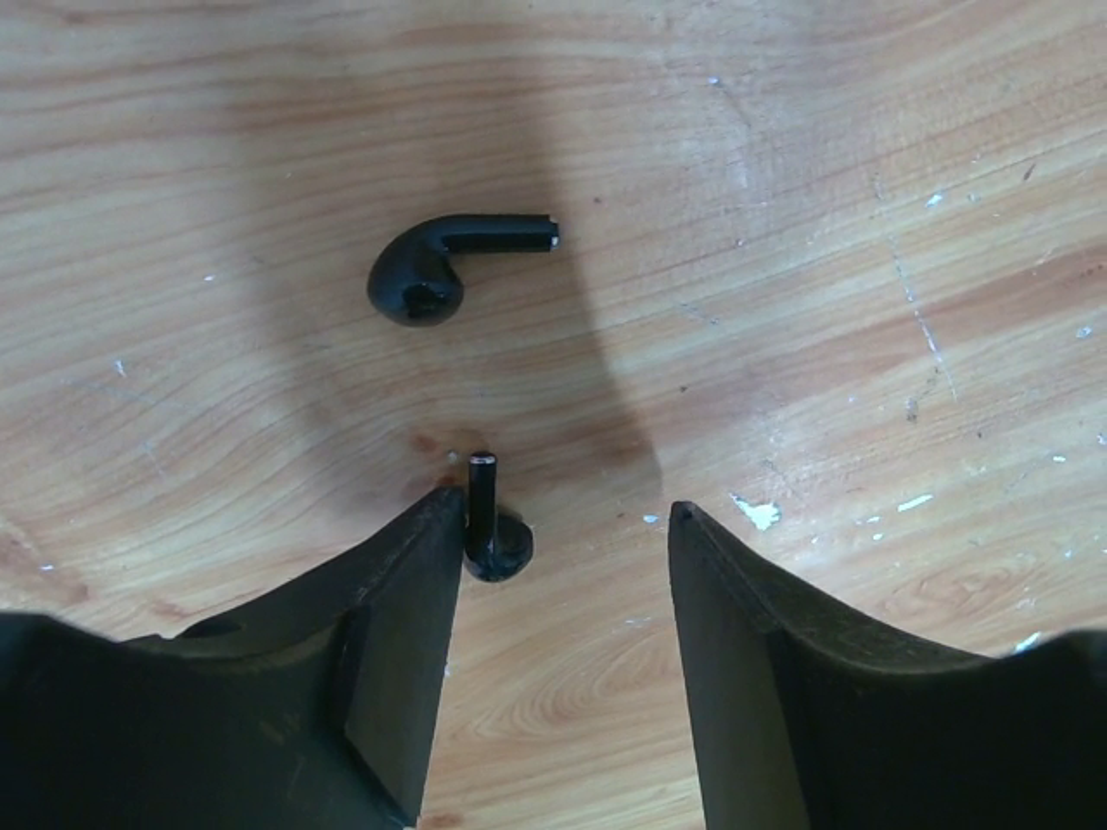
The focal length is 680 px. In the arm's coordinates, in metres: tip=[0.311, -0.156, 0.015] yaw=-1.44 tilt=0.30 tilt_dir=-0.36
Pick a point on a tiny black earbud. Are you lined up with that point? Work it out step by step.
Tiny black earbud: at (497, 536)
Where the gripper would land: (558, 490)
Offset right in the image ≈ -0.014 m
Offset up in the image ≈ -0.010 m
Image right, in the arm's axes = (cos(yaw), sin(yaw)) = (cos(-1.44), sin(-1.44)) = (0.130, -0.991)
Image up, in the arm's axes = (-sin(yaw), cos(yaw)) = (0.991, 0.130)
Move = offset right × image right + offset up × image up = -0.014 × (0.130, -0.991) + (-0.010) × (0.991, 0.130) = (-0.012, 0.013) m
Goal = tip + move = (0.311, -0.156) + (-0.012, 0.013) = (0.299, -0.143) m
Length of the move = √((-0.012)² + 0.013²) = 0.018 m
Lined up (within 0.02 m)? 0.018 < 0.02, so yes
